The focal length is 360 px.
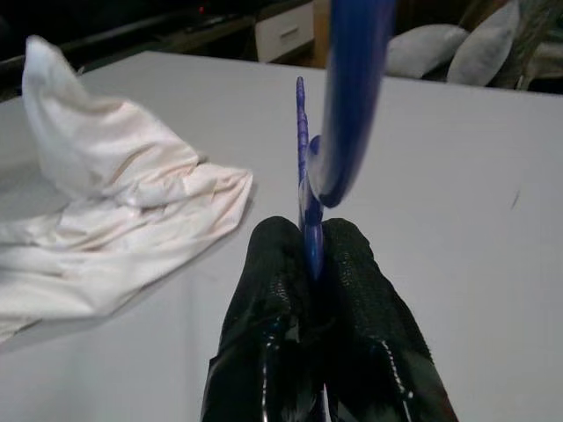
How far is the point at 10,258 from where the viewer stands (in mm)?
316

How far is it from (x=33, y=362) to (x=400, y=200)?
12.17 inches

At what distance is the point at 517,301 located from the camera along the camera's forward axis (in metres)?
0.233

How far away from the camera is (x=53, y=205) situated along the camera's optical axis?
387 mm

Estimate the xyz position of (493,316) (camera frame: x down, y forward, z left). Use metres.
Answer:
(0.069, 0.227, -0.134)

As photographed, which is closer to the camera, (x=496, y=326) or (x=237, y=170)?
(x=496, y=326)

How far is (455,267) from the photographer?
0.855ft

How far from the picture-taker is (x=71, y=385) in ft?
0.736

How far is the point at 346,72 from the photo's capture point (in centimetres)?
6.5

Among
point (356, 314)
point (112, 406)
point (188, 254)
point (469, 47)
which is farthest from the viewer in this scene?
point (469, 47)

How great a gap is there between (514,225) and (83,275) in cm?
35.1

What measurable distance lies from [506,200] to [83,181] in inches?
15.69

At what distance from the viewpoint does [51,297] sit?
10.94 inches

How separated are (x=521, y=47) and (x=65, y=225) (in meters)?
1.161

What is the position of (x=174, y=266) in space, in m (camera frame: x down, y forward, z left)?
(0.047, 0.292, 0.088)

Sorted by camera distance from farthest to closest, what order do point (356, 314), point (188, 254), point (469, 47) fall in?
point (469, 47)
point (188, 254)
point (356, 314)

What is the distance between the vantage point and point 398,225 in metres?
0.302

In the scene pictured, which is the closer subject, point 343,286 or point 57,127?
point 343,286

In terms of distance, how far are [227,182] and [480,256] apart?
0.237 m

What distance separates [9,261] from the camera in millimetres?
314

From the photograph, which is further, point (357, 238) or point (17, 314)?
point (17, 314)

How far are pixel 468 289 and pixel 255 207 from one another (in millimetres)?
189

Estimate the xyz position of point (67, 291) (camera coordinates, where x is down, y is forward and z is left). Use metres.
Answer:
(0.065, 0.281, 0.170)
